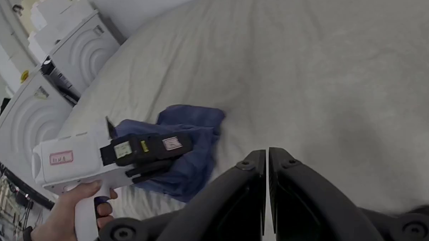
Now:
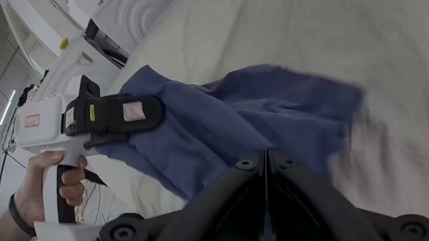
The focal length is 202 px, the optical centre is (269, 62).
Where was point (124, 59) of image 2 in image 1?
[76, 98]
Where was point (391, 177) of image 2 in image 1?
[226, 155]
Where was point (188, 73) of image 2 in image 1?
[132, 111]
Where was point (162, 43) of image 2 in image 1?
[112, 87]
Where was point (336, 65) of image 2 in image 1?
[211, 103]
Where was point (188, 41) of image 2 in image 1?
[133, 87]
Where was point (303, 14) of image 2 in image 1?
[203, 72]
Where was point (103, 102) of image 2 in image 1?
moved
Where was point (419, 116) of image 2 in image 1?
[243, 126]
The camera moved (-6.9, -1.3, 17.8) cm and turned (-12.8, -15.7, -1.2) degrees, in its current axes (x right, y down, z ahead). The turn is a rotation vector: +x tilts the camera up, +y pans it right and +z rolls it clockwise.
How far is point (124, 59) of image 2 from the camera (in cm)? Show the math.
In image 1: (76, 98)
Lens distortion: too large to triangulate
Depth by eye ~ 100.9 cm
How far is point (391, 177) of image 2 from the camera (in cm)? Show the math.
In image 1: (226, 155)
Lens distortion: too large to triangulate
Depth by eye ~ 10.7 cm
